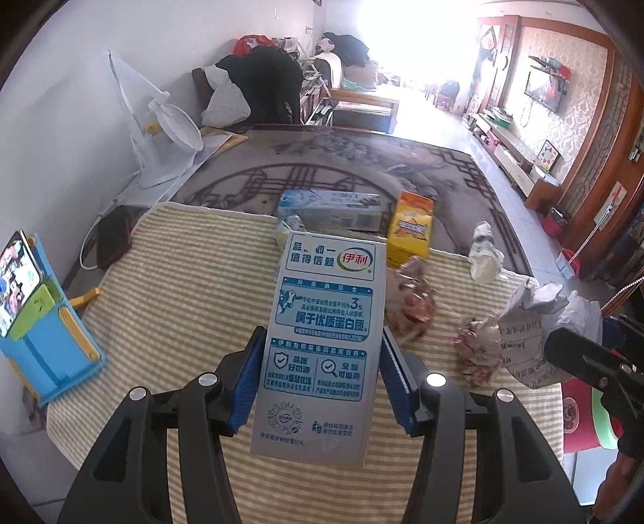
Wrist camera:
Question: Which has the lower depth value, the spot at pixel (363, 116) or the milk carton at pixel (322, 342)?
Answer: milk carton at pixel (322, 342)

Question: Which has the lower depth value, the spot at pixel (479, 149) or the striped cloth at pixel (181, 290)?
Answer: striped cloth at pixel (181, 290)

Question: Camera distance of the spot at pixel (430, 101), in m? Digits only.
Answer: 3.732

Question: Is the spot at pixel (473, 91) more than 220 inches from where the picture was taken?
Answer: No

